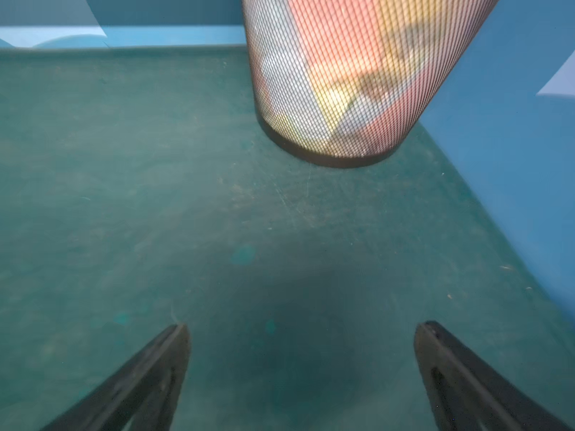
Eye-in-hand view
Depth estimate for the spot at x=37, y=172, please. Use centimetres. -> 22.1
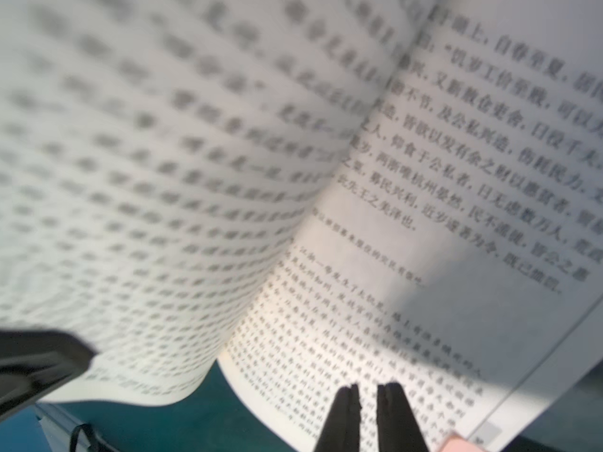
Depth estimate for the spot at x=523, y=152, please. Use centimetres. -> 7.1
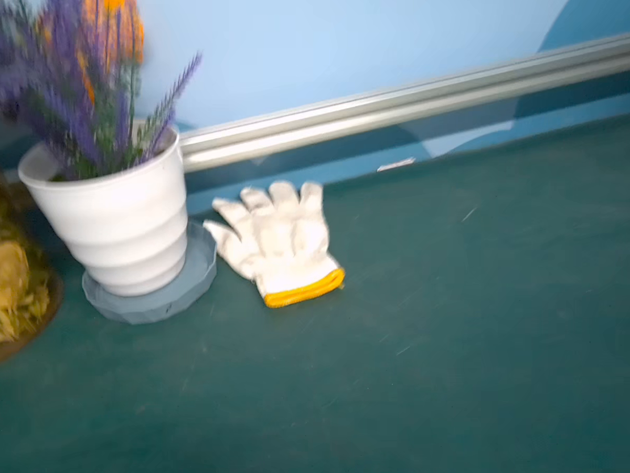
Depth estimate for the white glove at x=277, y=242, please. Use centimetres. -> 32.4
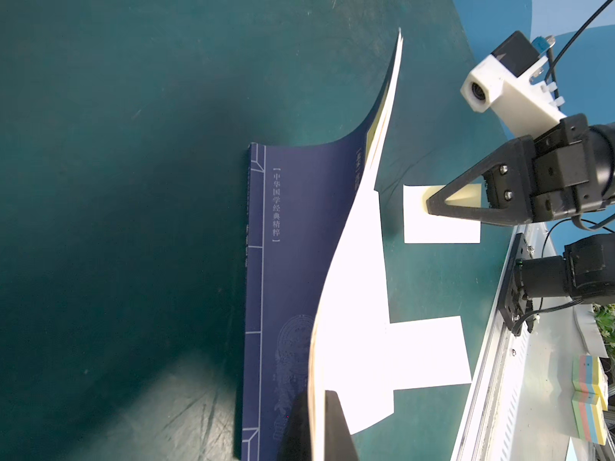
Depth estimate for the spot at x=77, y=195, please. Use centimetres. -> 12.3
